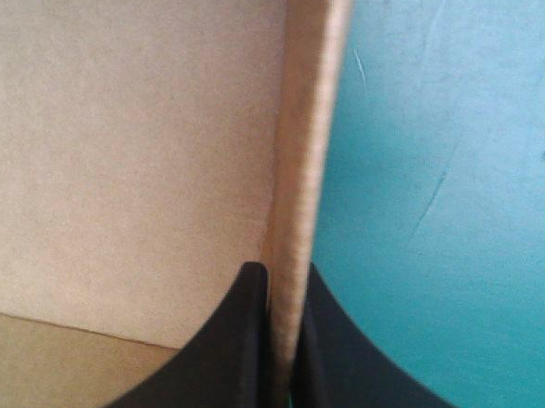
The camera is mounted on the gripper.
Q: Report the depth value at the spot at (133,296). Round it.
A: 21 cm
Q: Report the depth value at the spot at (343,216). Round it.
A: 18 cm
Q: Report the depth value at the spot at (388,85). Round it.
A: 17 cm
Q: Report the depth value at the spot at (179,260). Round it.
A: 20 cm
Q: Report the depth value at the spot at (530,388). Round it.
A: 20 cm
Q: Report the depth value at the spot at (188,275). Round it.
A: 20 cm
